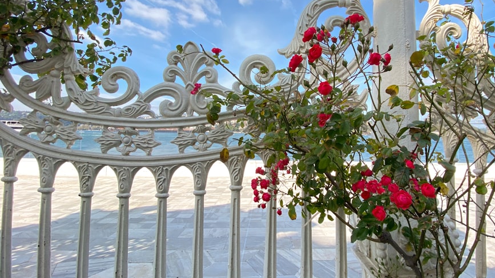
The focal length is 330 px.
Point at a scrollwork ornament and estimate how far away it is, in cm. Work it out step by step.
Position in the image: (127, 141)
Endpoints: (95, 139), (160, 143)
Size in the image = sqrt((160 - 95)**2 + (143 - 139)**2) = 65 px
Physical size ~ 23.9 cm
Distance from the camera = focal length * physical size / size in the image = 330 * 23.9 / 65 = 121.3 cm
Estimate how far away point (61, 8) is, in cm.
120.7
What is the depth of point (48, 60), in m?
1.211
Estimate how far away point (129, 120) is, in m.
1.209
